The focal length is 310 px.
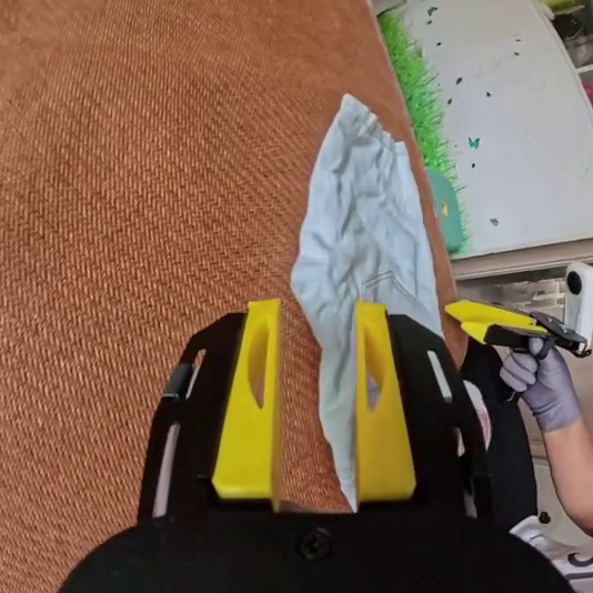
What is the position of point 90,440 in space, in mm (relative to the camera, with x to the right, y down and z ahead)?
(-176, 119, 214)

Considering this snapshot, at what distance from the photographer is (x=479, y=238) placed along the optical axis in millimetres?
1694

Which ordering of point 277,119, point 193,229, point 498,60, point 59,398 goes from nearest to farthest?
point 59,398
point 193,229
point 277,119
point 498,60

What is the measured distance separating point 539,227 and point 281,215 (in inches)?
68.95

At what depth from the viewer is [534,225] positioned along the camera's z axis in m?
1.42

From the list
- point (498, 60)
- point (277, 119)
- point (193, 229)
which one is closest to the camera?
point (193, 229)

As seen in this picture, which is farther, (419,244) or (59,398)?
(419,244)

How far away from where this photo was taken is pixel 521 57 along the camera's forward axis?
3.961 feet

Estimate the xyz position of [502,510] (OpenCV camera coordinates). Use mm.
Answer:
(432, 457, 474)

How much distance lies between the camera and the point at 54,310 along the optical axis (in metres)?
0.21

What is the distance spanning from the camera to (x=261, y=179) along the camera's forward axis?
1.174 feet

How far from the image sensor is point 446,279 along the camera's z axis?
61.7cm

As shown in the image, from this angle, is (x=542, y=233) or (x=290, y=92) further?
(x=542, y=233)

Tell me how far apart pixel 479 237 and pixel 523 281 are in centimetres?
58.4

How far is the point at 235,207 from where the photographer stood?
332mm

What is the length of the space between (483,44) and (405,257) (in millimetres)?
2033

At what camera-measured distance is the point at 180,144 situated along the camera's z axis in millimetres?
295

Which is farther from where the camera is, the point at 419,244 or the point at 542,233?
the point at 542,233

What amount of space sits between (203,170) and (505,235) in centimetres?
184.6

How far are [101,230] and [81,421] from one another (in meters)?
0.16

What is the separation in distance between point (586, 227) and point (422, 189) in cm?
141.3

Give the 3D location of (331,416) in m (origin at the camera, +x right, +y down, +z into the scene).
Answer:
(0.038, 0.136, 0.333)

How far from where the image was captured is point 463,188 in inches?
67.04
